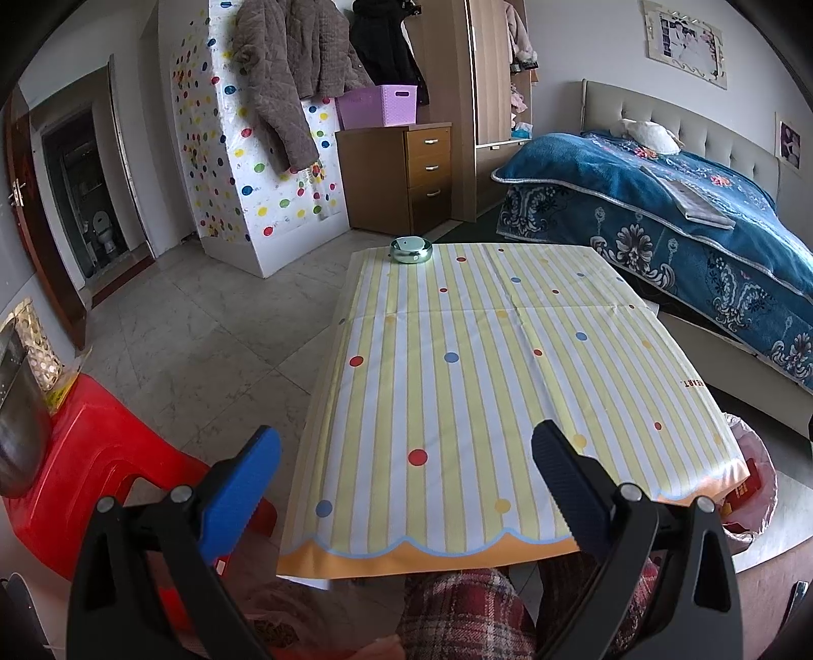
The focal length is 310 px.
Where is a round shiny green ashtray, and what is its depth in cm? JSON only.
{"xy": [409, 250], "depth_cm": 46.5}
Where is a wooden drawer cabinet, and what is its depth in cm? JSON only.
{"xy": [401, 171], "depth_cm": 129.7}
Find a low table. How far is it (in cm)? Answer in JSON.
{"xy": [483, 365], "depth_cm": 30.5}
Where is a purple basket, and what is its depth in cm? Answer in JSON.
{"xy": [378, 103], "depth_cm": 113.1}
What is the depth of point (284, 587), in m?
0.49
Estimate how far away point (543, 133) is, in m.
1.94
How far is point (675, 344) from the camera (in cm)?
30.5
